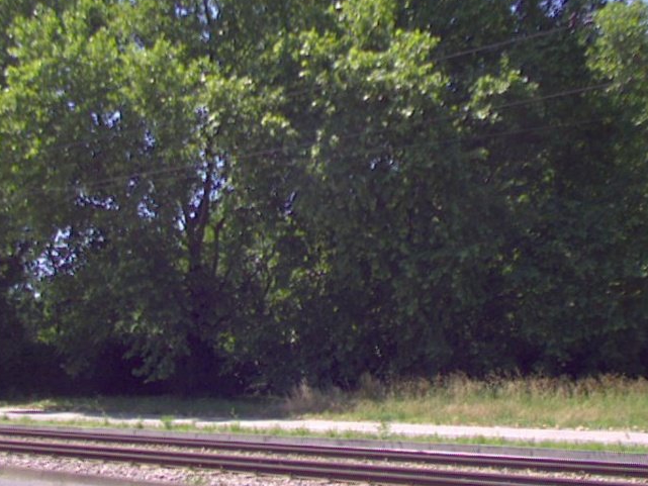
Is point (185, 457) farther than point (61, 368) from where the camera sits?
No

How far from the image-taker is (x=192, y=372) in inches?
1500

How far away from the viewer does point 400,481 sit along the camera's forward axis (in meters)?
13.0

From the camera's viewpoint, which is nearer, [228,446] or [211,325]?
[228,446]

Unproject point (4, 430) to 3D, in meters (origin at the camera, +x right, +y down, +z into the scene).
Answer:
(-8.15, 4.63, 24.78)

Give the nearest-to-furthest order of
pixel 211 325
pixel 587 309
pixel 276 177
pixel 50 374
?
pixel 276 177, pixel 587 309, pixel 211 325, pixel 50 374

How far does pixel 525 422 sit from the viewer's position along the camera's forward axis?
2291 centimetres

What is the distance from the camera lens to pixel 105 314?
35.7 metres

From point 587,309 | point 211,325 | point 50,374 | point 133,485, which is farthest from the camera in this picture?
point 50,374

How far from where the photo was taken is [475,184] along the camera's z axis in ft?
110

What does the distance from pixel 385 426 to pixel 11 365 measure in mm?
20849

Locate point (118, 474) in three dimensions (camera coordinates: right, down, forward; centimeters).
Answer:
(-308, 336, 1468)

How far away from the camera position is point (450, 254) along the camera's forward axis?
30380 millimetres

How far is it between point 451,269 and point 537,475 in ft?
52.9

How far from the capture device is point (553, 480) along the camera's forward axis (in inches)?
527

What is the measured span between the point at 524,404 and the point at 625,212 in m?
10.7

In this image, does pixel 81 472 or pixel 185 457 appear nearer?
pixel 81 472

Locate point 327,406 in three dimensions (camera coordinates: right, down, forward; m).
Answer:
(0.07, 4.35, 27.43)

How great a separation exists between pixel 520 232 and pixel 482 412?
9.01 metres

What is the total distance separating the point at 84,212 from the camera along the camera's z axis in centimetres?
3439

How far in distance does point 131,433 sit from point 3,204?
13549mm

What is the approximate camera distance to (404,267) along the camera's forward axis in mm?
30012

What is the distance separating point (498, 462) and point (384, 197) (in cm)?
2176
